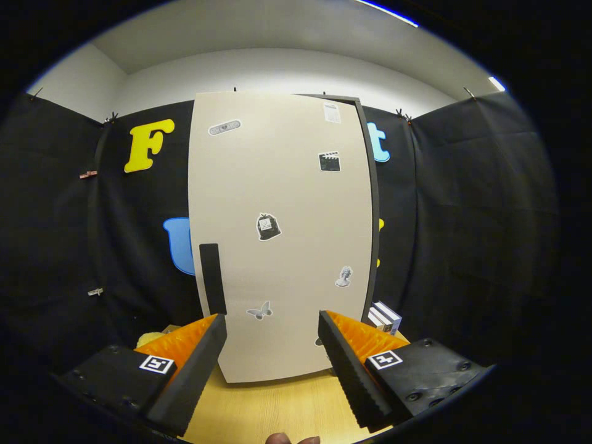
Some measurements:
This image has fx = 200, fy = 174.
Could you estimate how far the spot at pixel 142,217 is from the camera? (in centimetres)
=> 73.7
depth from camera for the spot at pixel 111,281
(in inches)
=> 25.6
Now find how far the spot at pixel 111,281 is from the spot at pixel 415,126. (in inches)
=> 75.6
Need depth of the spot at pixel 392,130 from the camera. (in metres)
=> 0.946
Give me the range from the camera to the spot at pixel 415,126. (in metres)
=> 0.906
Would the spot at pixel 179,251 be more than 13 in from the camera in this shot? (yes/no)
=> Yes.
